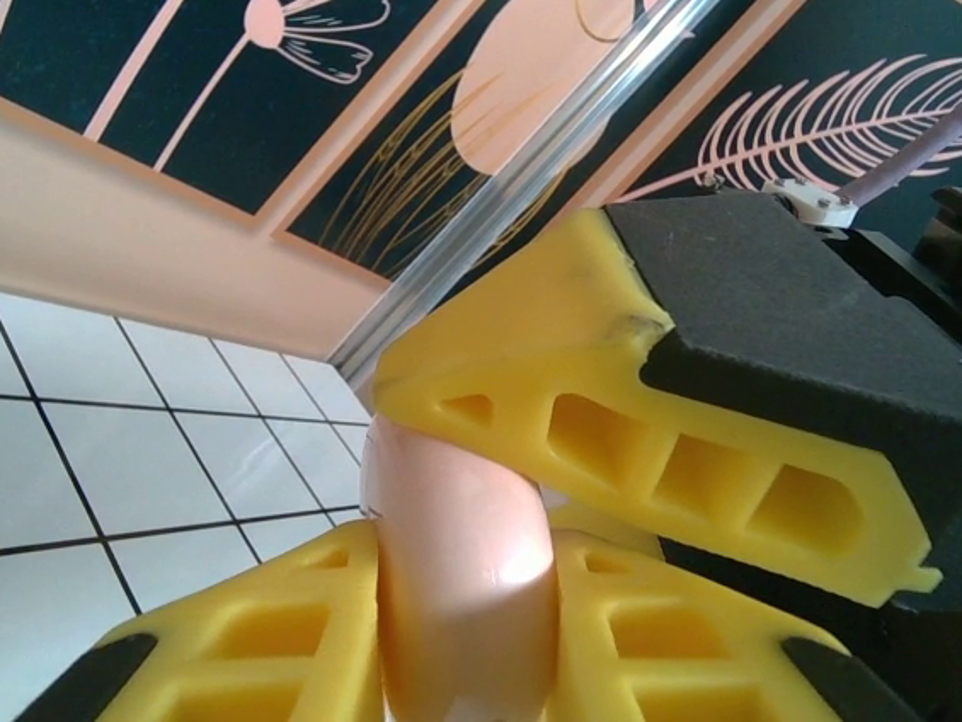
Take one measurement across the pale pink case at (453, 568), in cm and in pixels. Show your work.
True size ~ 2.0 cm
Edge pixels: (382, 577), (553, 556)
Apparent size = sqrt((553 - 382)**2 + (577 - 556)**2) = 172 px
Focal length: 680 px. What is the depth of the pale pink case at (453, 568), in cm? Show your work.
Depth = focal length * true size / apparent size = 680 * 2.0 / 172 = 7.9 cm
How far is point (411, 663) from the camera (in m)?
0.072
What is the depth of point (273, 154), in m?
0.555
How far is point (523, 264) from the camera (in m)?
0.090
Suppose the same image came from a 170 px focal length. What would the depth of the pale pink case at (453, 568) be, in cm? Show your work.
Depth = focal length * true size / apparent size = 170 * 2.0 / 172 = 2.0 cm
